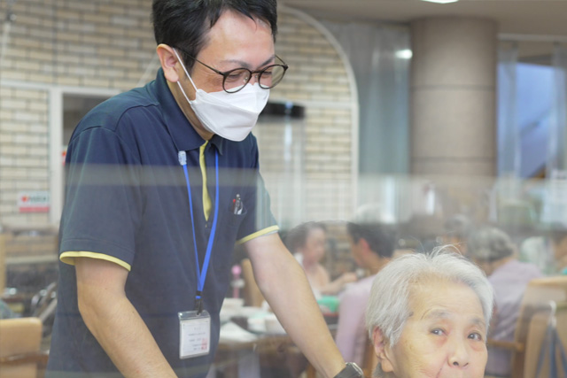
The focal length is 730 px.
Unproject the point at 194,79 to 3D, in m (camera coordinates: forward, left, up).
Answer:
(1.33, 0.16, 0.20)

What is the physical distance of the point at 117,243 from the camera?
48.4 inches

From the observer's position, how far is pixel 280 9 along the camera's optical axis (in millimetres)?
2768

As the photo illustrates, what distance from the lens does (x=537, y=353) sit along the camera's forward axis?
2.30 metres

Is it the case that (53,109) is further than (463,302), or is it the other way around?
(53,109)

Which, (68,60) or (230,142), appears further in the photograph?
(68,60)

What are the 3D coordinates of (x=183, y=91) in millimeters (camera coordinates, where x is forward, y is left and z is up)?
(1353, 185, 181)

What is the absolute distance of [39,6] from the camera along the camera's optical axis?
15.4ft

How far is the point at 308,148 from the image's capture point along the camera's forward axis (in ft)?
21.2

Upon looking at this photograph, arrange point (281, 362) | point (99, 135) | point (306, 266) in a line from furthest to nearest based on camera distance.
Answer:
point (306, 266), point (281, 362), point (99, 135)

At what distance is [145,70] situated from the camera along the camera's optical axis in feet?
16.2

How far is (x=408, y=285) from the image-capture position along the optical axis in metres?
1.37

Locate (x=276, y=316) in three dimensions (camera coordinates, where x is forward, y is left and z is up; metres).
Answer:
(1.59, 0.01, -0.28)

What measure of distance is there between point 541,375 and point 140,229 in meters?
1.49

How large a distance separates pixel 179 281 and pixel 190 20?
0.49 meters

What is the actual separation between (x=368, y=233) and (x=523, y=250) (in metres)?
0.91

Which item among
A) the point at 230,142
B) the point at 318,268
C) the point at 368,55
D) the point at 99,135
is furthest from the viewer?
the point at 368,55

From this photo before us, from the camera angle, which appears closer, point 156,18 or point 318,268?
point 156,18

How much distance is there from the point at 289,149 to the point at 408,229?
3007mm

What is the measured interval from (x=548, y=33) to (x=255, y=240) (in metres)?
2.26

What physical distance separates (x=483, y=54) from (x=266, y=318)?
2.46 meters

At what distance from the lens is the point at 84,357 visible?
1.39 m

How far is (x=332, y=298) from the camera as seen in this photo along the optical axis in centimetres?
234
